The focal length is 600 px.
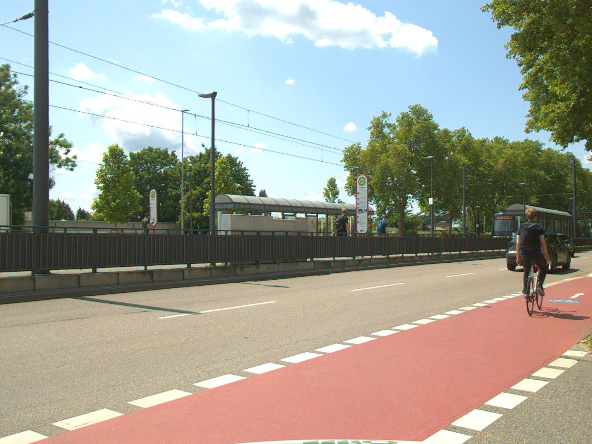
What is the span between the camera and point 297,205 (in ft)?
126

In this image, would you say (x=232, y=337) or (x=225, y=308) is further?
(x=225, y=308)

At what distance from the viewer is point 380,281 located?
17.2 m

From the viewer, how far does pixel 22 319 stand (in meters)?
9.43

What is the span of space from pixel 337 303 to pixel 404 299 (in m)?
1.70

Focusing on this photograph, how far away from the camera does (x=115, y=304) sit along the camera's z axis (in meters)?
11.3

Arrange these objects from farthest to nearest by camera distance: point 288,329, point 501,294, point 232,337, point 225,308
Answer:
point 501,294 > point 225,308 > point 288,329 > point 232,337

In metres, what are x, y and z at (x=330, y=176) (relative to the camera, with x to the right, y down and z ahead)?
(4.41, -5.51, 75.67)

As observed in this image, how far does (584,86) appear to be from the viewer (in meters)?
25.7

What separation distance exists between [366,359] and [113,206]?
148 feet

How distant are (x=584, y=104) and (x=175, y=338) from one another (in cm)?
2384

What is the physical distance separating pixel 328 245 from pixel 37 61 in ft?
37.1

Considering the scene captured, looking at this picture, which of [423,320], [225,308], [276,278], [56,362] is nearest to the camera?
[56,362]

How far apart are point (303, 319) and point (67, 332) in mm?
3539

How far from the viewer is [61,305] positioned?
36.3ft

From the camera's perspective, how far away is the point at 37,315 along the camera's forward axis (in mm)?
9813

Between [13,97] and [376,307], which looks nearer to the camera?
[376,307]

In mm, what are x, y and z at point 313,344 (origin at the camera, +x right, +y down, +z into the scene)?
(228, 1500, 7691)

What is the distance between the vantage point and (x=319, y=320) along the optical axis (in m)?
9.70

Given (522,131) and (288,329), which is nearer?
(288,329)

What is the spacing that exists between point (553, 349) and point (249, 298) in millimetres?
6558

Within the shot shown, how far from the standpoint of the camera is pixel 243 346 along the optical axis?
7567 millimetres

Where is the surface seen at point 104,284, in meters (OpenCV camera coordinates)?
(-4.19, 1.31, 13.30)
